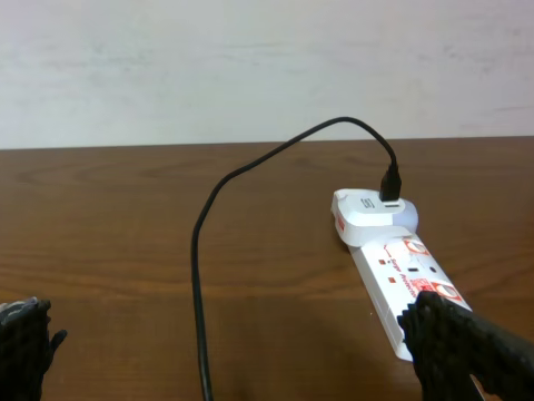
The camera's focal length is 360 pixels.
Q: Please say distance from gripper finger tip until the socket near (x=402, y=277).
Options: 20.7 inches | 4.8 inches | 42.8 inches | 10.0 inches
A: 10.0 inches
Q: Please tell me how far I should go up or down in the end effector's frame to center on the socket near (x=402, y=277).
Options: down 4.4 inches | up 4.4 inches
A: down 4.4 inches
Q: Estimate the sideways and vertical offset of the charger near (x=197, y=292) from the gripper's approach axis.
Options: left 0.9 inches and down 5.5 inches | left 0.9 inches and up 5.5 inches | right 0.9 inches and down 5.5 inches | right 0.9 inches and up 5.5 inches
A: left 0.9 inches and down 5.5 inches
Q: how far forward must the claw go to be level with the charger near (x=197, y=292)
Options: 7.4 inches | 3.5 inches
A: 7.4 inches
